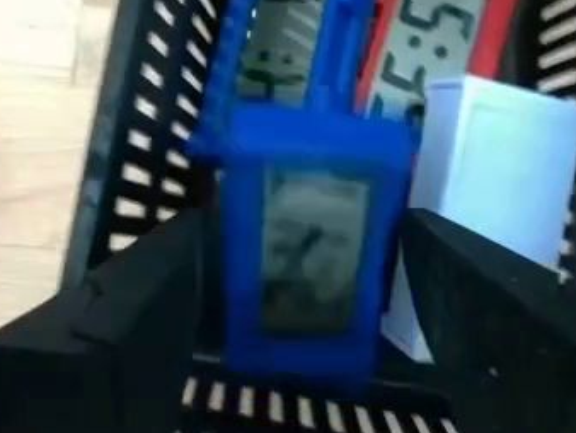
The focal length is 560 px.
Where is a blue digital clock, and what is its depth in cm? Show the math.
Pixel: (299, 11)
Endpoints: (222, 24), (359, 59)
Size in the image = sqrt((359 - 222)**2 + (59 - 24)**2) = 141 px
Physical size ~ 3.7 cm
Distance from the camera = focal length * physical size / size in the image = 560 * 3.7 / 141 = 14.7 cm
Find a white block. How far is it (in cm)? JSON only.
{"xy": [503, 132], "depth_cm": 12.9}
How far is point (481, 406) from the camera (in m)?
0.078
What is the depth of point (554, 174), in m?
0.131
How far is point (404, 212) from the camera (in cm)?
10.7
